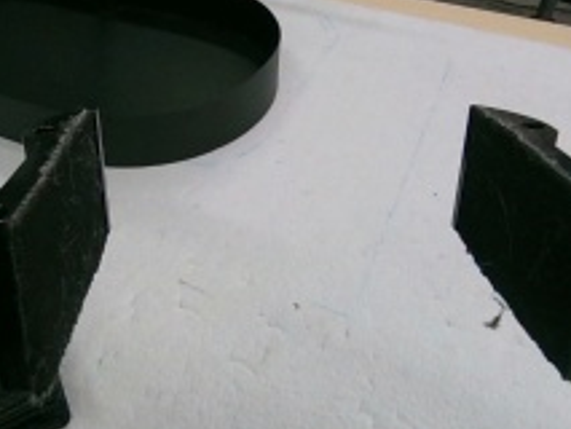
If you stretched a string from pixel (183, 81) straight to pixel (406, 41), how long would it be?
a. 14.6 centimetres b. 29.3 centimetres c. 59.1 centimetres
a
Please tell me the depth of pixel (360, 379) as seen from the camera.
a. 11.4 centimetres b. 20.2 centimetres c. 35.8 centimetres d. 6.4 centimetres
b
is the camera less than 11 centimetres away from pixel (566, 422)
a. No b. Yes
a
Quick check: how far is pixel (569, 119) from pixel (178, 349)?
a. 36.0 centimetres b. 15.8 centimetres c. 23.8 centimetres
c
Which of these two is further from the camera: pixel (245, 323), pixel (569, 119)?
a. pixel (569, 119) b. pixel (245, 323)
a
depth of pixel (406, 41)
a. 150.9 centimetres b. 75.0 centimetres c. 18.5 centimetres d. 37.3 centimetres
d
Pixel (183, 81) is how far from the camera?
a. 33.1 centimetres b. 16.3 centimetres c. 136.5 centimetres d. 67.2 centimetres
a
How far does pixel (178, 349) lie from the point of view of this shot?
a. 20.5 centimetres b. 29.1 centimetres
a
